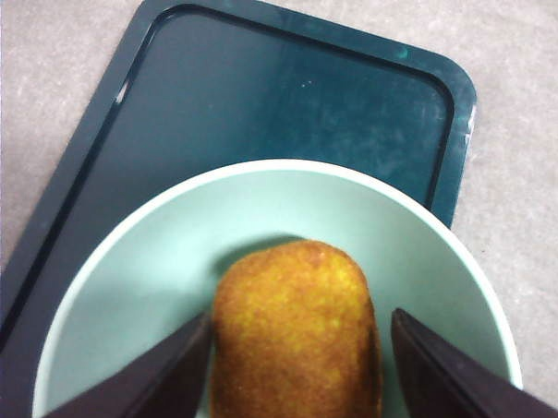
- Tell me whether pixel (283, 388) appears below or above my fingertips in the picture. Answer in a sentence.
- Pixel (283, 388) appears below the fingertips in the picture.
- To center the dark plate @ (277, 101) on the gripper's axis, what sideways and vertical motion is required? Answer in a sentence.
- The sideways and vertical offset from the gripper's axis to the dark plate @ (277, 101) is 1.3 cm to the left and 5.5 cm up.
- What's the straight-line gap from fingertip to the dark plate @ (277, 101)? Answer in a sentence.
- The gap from the gripper tips to the dark plate is around 11.2 cm.
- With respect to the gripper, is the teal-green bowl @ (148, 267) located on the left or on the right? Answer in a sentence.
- Horizontally, the teal-green bowl is offset from the gripper to the left.
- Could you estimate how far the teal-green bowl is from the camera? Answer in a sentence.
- From the viewpoint of this photo, the teal-green bowl is 12.7 cm away.
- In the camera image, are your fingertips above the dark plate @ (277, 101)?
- No.
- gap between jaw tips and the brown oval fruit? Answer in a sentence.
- Measured from the fingertips, the brown oval fruit is 0.9 cm away.
